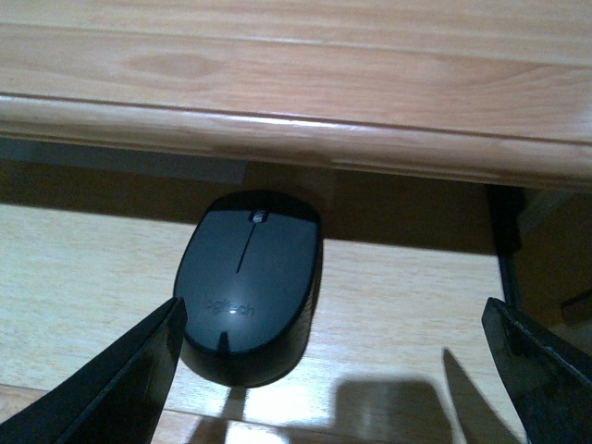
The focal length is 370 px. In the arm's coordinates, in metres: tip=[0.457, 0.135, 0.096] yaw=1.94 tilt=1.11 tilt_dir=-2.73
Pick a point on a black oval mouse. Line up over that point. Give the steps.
Black oval mouse: at (247, 273)
Where the gripper would land: (325, 368)
Error right in the image ≈ -0.031 m
Error up in the image ≈ 0.033 m
Image right, in the arm's axes = (cos(yaw), sin(yaw)) = (cos(1.94), sin(1.94)) = (-0.361, 0.933)
Image up, in the arm's axes = (-sin(yaw), cos(yaw)) = (-0.933, -0.361)
Move = error right * image right + error up * image up = -0.031 * (-0.361, 0.933) + 0.033 * (-0.933, -0.361) = (-0.020, -0.041) m
Goal = tip + move = (0.457, 0.135) + (-0.020, -0.041) = (0.437, 0.094) m
Length of the move = sqrt((-0.020)^2 + (-0.041)^2) = 0.046 m
Lined up to begin with (within 0.02 m)? 0.046 >= 0.02, so no
